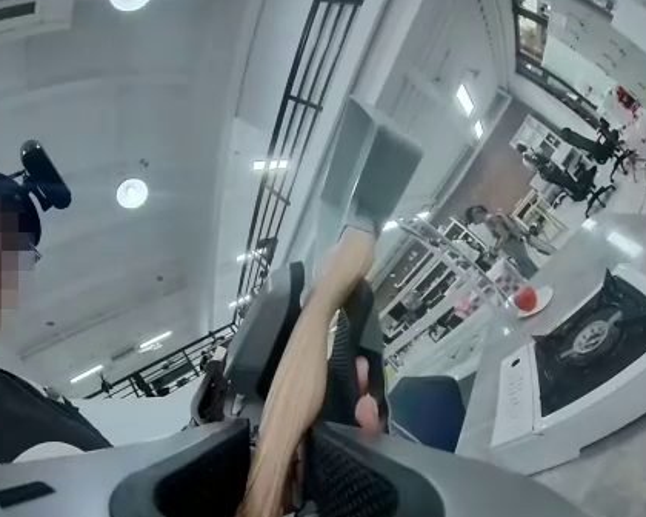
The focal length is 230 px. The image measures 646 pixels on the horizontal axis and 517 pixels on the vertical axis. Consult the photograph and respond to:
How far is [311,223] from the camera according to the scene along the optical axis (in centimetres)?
293.2

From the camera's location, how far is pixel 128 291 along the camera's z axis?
432.4 centimetres

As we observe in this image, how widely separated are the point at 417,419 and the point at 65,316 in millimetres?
6550

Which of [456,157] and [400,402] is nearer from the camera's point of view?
[400,402]

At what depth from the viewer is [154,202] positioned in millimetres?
3872

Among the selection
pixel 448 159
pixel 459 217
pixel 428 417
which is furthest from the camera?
pixel 459 217

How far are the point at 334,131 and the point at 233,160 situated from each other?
264.3cm

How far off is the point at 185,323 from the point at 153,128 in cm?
573.7

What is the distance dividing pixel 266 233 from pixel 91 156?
324.4 cm

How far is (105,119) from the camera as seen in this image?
2.484 metres

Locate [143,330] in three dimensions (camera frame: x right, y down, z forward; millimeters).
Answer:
(-5145, 1896, 5238)

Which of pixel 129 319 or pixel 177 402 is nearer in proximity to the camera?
pixel 177 402

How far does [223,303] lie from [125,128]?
204.47 inches

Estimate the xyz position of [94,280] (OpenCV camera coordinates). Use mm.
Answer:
(-4796, 232, 3520)

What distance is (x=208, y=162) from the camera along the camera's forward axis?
425.0cm

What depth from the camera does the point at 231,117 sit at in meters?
3.611

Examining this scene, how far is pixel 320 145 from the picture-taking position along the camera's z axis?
247.1cm

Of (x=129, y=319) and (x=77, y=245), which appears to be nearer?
(x=77, y=245)

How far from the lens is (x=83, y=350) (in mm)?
3831

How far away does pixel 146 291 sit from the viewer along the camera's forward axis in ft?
15.628

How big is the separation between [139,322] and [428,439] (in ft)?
23.108

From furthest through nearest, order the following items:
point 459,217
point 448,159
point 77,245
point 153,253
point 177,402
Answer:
point 459,217
point 448,159
point 153,253
point 77,245
point 177,402

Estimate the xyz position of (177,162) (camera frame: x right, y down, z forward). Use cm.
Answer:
(-260.3, -192.6, 380.4)
